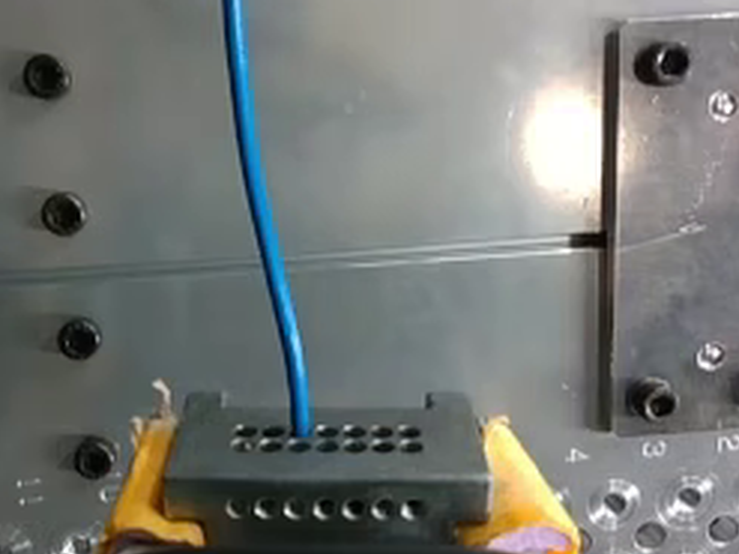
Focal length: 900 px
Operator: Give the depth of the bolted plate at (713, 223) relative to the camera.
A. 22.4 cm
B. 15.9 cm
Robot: A.
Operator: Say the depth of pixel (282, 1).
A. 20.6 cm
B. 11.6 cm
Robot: A.
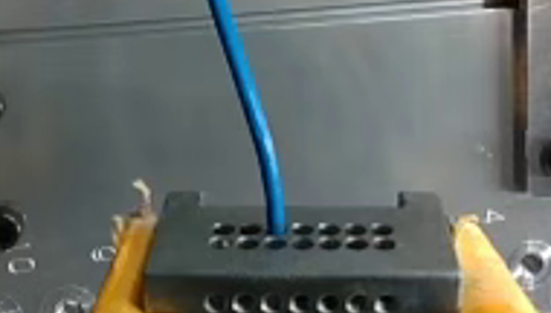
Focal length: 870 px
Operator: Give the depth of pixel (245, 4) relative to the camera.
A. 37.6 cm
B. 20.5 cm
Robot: B.
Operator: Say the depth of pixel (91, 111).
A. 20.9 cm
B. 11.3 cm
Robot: A.
